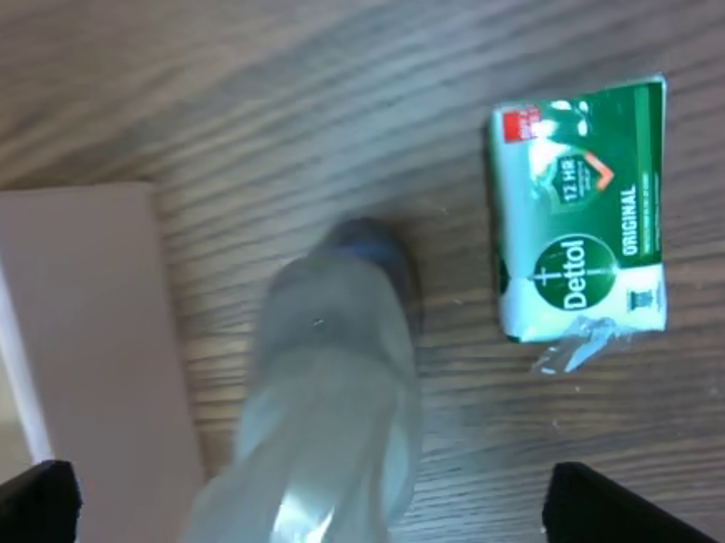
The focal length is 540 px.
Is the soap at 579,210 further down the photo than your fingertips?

No

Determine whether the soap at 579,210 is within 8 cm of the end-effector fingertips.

No

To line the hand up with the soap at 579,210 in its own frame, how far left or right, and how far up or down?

Right 9.6 cm and up 2.1 cm

